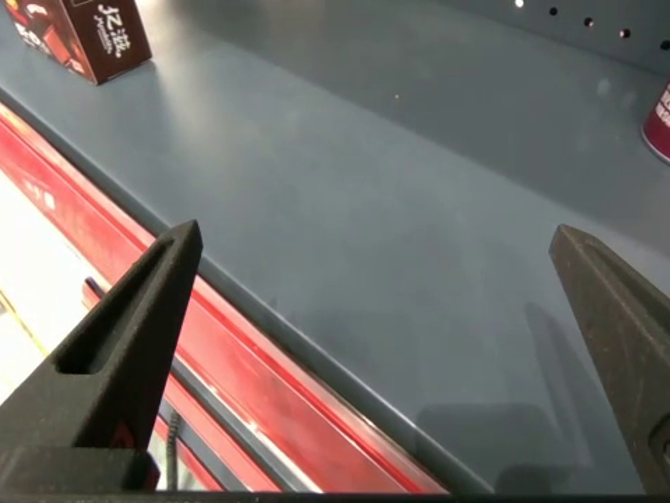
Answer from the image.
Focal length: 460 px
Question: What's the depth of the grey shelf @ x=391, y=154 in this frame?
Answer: 256 millimeters

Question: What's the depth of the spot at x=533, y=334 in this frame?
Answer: 187 millimeters

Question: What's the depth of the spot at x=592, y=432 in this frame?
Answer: 163 millimeters

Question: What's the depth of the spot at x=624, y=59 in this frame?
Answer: 323 millimeters

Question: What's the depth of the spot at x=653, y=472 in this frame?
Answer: 80 millimeters

